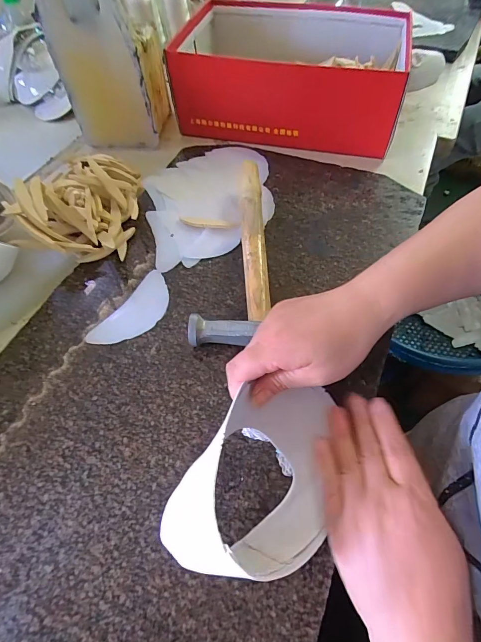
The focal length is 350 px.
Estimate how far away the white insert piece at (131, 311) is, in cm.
35.4
